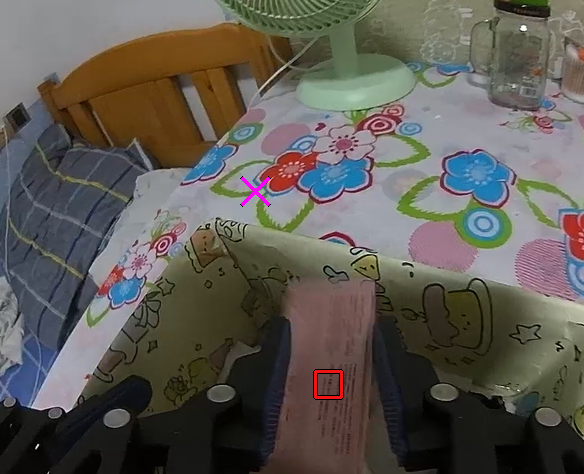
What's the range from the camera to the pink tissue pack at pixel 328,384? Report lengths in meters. 0.114 meters
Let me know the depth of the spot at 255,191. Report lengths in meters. 0.348 meters
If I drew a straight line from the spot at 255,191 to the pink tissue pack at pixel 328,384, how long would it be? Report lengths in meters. 0.258 meters
